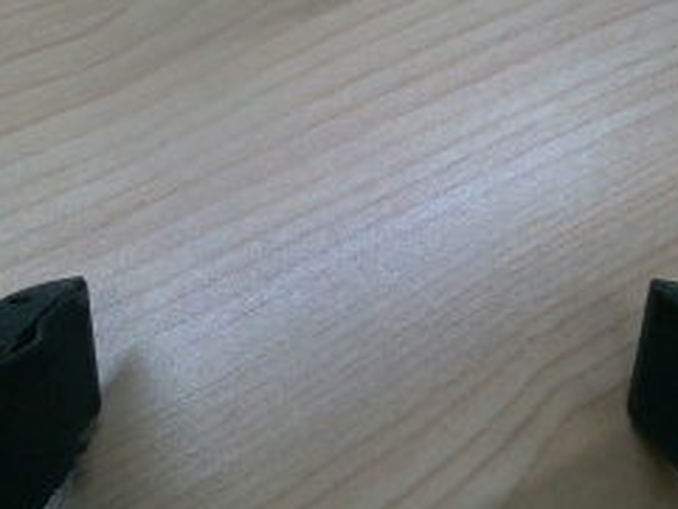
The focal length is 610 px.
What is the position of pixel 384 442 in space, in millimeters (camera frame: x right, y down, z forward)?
(7, 30, 98)

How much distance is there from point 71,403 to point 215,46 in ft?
0.282

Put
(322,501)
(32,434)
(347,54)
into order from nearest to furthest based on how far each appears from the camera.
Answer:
(32,434)
(322,501)
(347,54)

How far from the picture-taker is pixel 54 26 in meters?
0.134

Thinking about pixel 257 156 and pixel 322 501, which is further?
pixel 257 156

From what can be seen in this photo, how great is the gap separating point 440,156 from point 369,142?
1.4cm

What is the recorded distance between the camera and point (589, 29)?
141 millimetres

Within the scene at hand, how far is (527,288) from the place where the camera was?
0.365 ft

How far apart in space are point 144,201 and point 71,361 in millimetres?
44

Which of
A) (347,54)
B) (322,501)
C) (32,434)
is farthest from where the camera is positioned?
(347,54)

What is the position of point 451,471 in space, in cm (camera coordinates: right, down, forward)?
(1.8, 3.4, 9.6)

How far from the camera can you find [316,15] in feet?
0.457

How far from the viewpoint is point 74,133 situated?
0.399 feet

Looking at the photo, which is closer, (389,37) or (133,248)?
(133,248)

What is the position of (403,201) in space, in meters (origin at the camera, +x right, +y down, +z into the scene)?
(0.012, -0.010, 0.118)

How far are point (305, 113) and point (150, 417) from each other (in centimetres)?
6.7

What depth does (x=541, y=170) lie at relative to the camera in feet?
0.404

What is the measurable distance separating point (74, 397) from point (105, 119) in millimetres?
66

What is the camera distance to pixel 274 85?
0.130 m

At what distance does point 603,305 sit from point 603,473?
0.029 meters

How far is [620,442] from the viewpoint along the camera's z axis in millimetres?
100

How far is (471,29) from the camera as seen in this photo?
0.140 m

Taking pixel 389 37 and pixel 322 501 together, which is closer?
pixel 322 501
